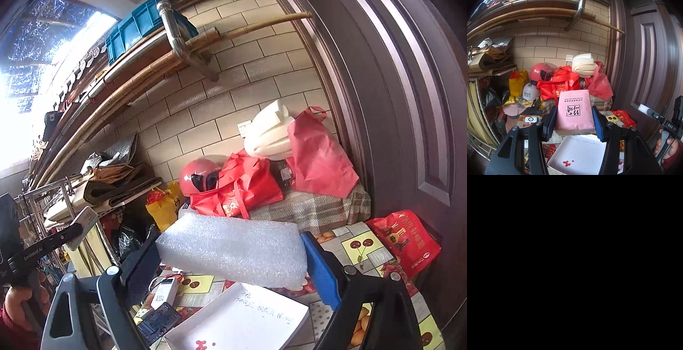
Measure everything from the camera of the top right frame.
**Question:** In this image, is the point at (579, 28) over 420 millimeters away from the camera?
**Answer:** yes

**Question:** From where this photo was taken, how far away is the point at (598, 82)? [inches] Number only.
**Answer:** 31

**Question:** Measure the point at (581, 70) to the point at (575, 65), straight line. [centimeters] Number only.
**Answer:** 8

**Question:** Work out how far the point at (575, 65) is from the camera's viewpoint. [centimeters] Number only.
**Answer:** 81

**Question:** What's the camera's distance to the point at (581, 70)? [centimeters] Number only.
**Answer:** 81

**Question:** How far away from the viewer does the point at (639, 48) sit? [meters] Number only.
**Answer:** 0.66

